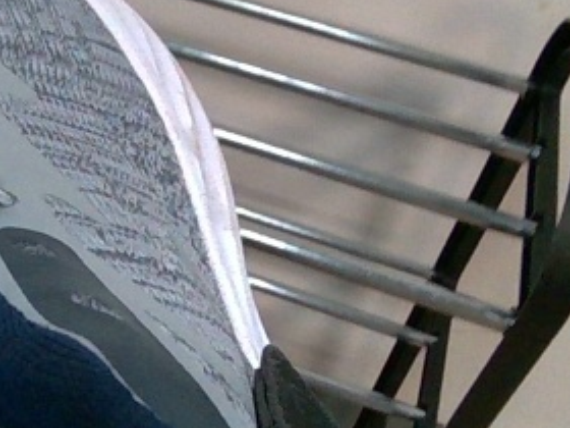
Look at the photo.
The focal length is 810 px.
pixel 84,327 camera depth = 7.3 cm.
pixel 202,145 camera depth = 14.3 cm.
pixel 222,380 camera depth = 8.4 cm.
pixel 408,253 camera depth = 61.3 cm.
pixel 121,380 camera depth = 6.9 cm.
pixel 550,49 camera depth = 43.7 cm.
